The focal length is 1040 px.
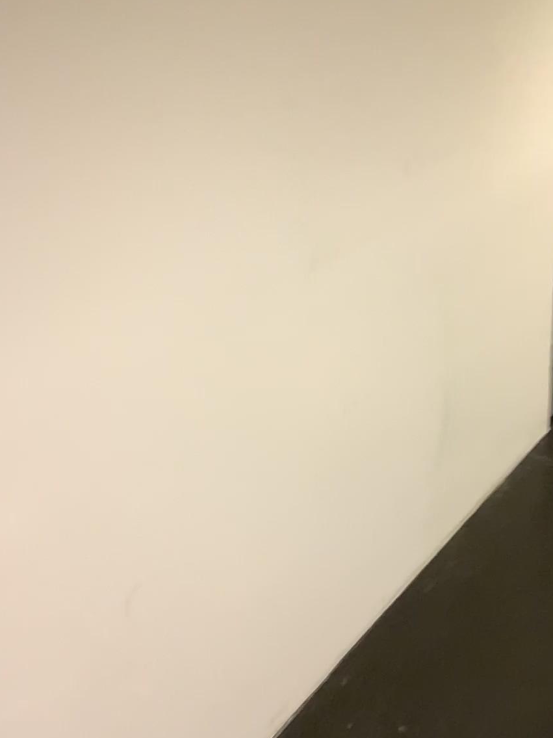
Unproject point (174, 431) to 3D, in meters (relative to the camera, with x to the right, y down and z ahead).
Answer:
(-0.17, 0.10, 1.75)

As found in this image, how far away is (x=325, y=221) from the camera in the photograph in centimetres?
205

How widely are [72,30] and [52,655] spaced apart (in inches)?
35.4

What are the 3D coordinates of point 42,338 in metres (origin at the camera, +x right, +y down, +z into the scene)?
(-0.32, -0.04, 1.46)

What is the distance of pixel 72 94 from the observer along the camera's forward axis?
142 centimetres

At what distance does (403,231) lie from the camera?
234 cm

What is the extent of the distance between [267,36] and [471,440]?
4.91 ft

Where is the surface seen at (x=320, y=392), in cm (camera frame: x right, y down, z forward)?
(9, 5, 215)

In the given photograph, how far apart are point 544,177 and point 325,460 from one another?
1.35m

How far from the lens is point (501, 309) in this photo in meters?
2.94

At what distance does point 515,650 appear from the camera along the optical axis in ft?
7.83

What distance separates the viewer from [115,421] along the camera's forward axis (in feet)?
5.32

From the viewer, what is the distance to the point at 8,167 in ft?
4.44

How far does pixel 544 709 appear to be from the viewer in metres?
2.20

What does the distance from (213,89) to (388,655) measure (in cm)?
138

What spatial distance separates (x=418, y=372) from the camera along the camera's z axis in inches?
100.0

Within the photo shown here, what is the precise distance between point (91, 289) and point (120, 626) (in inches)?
22.2
